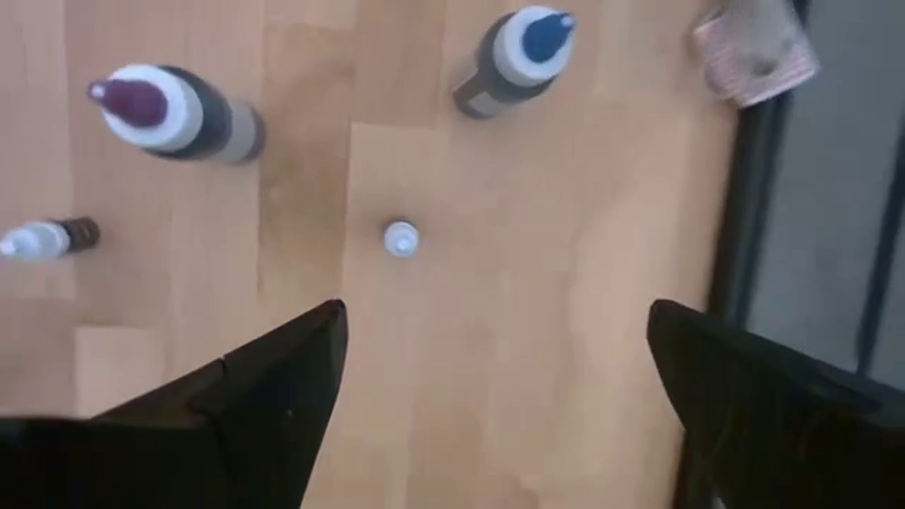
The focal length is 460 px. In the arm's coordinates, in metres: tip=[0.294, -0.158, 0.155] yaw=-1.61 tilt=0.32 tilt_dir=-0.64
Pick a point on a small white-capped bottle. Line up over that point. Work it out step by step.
Small white-capped bottle: at (400, 236)
Going straight down, the gripper lands at: (420, 259)
Error right in the image ≈ -0.014 m
Error up in the image ≈ 0.014 m
Image right, in the arm's axes = (cos(yaw), sin(yaw)) = (cos(-1.61), sin(-1.61)) = (-0.039, -0.999)
Image up, in the arm's axes = (-sin(yaw), cos(yaw)) = (0.999, -0.039)
Move = error right × image right + error up × image up = -0.014 × (-0.039, -0.999) + 0.014 × (0.999, -0.039) = (0.015, 0.013) m
New position = tip + move = (0.294, -0.158) + (0.015, 0.013) = (0.309, -0.145) m
Length of the move = √(0.015² + 0.013²) = 0.01985 m
Lined up to begin with (within 0.02 m)? 0.01985 < 0.02, so yes
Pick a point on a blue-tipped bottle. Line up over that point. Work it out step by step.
Blue-tipped bottle: at (516, 57)
Going straight down, the gripper lands at: (420, 259)
Error right in the image ≈ 0.025 m
Error up in the image ≈ 0.085 m
Image right, in the arm's axes = (cos(yaw), sin(yaw)) = (cos(-1.61), sin(-1.61)) = (-0.039, -0.999)
Image up, in the arm's axes = (-sin(yaw), cos(yaw)) = (0.999, -0.039)
Move = error right × image right + error up × image up = 0.025 × (-0.039, -0.999) + 0.085 × (0.999, -0.039) = (0.084, -0.028) m
New position = tip + move = (0.294, -0.158) + (0.084, -0.028) = (0.378, -0.186) m
Length of the move = √(0.084² + (-0.028)²) = 0.089 m
Lined up to begin with (within 0.02 m)? 0.089 ≥ 0.02, so no
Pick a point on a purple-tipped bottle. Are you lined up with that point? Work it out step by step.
Purple-tipped bottle: at (168, 115)
Going straight down, the gripper lands at: (420, 259)
Error right in the image ≈ -0.095 m
Error up in the image ≈ 0.059 m
Image right, in the arm's axes = (cos(yaw), sin(yaw)) = (cos(-1.61), sin(-1.61)) = (-0.039, -0.999)
Image up, in the arm's axes = (-sin(yaw), cos(yaw)) = (0.999, -0.039)
Move = error right × image right + error up × image up = -0.095 × (-0.039, -0.999) + 0.059 × (0.999, -0.039) = (0.063, 0.093) m
New position = tip + move = (0.294, -0.158) + (0.063, 0.093) = (0.357, -0.065) m
Length of the move = √(0.063² + 0.093²) = 0.112 m
Lined up (within 0.02 m)? 0.112 ≥ 0.02, so no
